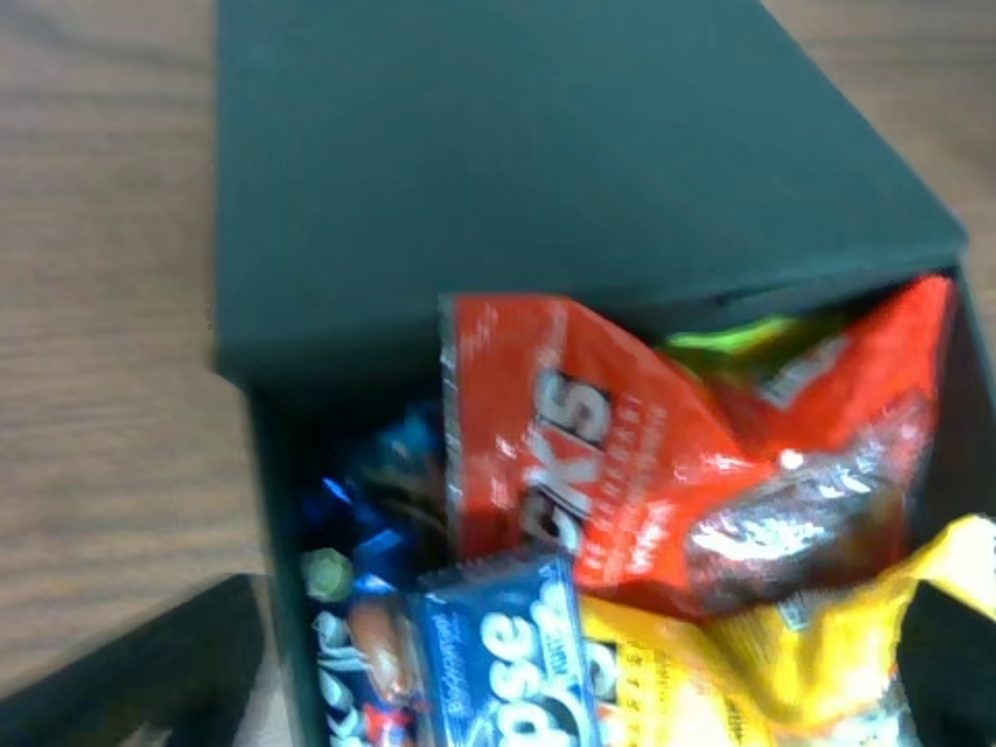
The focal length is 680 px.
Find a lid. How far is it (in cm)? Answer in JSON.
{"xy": [604, 152], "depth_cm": 19.6}
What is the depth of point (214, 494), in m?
0.21
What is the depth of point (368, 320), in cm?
15.1
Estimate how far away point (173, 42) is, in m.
0.23
